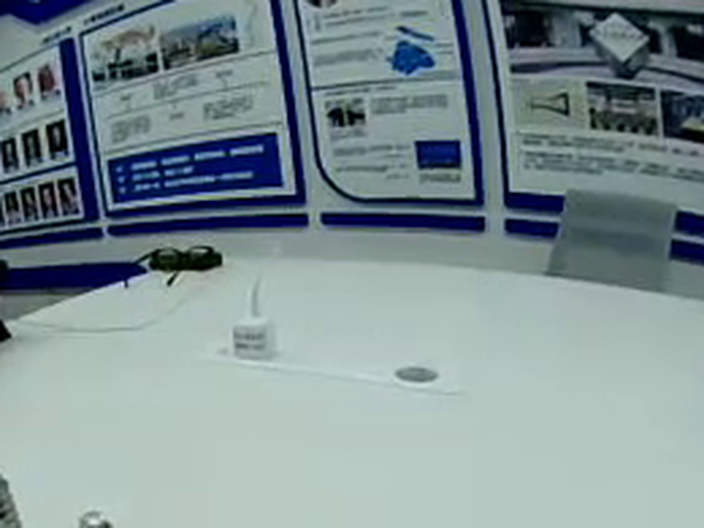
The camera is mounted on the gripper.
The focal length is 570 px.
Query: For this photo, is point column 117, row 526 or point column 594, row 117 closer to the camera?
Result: Point column 117, row 526.
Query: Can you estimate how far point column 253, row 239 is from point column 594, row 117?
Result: 159 cm.
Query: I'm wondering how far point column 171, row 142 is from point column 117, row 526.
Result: 260 cm.
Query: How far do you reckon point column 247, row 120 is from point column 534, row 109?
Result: 122 cm.
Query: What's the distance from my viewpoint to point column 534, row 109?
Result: 204 cm.
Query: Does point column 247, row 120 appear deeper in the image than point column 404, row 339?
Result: Yes.
